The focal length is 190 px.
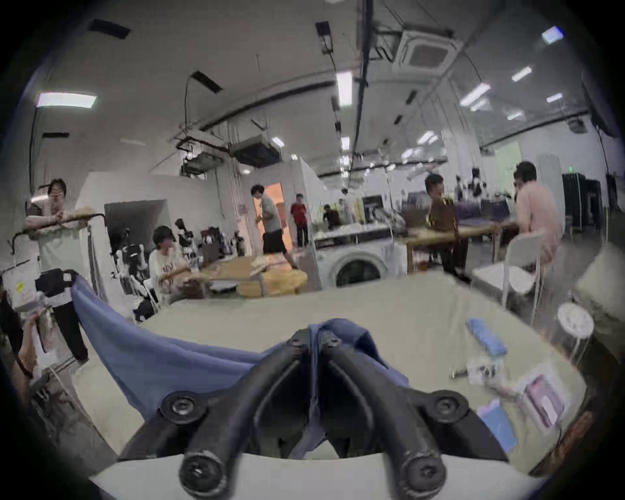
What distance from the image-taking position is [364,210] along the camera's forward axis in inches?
298.53

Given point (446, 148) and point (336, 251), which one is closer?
point (336, 251)

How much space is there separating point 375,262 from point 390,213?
49.5 cm

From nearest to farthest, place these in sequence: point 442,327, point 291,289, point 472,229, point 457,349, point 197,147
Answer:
point 457,349, point 442,327, point 472,229, point 291,289, point 197,147

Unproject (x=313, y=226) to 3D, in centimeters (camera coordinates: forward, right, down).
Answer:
(630.6, 4.2, -83.1)

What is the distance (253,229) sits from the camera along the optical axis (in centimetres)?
654.2

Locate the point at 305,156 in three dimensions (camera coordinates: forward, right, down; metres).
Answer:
(7.755, -0.330, -4.296)

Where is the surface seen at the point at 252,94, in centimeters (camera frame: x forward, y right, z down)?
(390.7, -173.5, -448.3)

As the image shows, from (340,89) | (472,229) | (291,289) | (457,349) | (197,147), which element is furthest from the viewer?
(197,147)

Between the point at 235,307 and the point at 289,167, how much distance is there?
19.443 ft

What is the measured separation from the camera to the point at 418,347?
0.468 meters

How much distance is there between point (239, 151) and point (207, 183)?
180.4 cm

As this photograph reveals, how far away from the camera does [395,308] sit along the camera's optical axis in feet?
2.393

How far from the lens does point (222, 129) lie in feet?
16.046

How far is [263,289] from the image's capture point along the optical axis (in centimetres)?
144.6

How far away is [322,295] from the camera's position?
1.057 meters

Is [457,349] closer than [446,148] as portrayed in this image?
Yes

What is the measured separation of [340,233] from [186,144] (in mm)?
5488

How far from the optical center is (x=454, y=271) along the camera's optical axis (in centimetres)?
168.1

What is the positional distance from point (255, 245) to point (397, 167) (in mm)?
6891

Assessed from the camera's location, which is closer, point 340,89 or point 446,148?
point 340,89

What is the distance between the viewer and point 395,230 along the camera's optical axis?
1413 mm

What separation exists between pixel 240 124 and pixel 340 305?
7.471 meters
